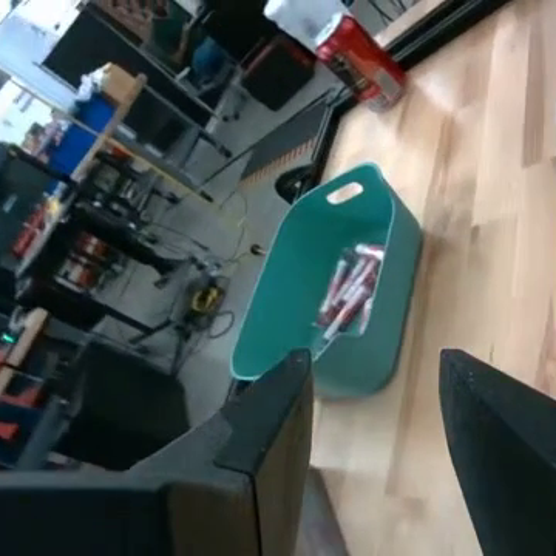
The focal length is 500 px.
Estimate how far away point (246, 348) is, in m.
0.461
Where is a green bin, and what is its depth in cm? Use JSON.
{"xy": [322, 229], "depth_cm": 53.0}
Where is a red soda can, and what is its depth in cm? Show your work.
Location: (352, 54)
Edge pixels: (343, 80), (378, 46)
Size in pixels = √((378 - 343)² + (80 - 46)²) = 49 px
True size ≈ 5.9 cm
Distance from the camera = focal length × true size / size in pixels = 500 × 5.9 / 49 = 60.2 cm
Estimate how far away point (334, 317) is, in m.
0.489
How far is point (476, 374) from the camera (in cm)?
9.0
